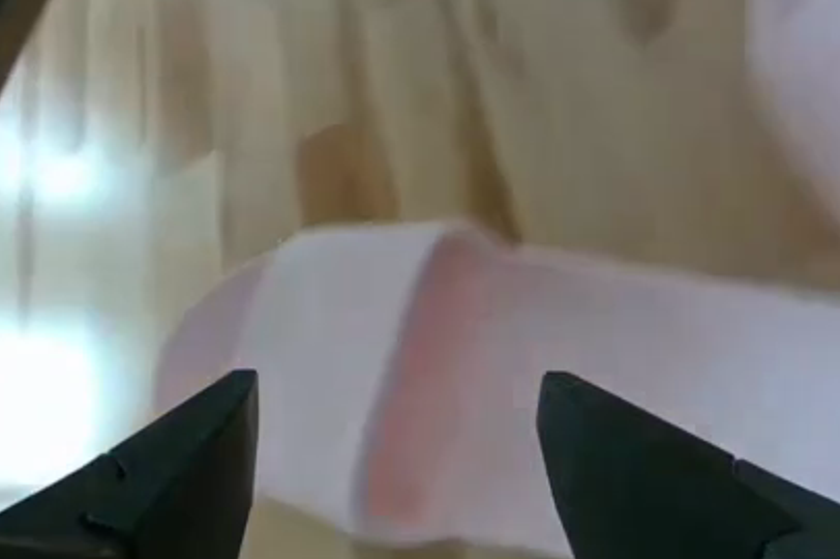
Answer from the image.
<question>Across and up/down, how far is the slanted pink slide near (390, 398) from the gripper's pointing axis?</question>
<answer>0.004m right, then 0.071m down</answer>
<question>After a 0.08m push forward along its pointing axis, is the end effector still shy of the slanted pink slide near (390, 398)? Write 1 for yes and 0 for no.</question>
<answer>1</answer>
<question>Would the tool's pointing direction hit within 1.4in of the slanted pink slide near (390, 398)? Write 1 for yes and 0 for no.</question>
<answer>0</answer>
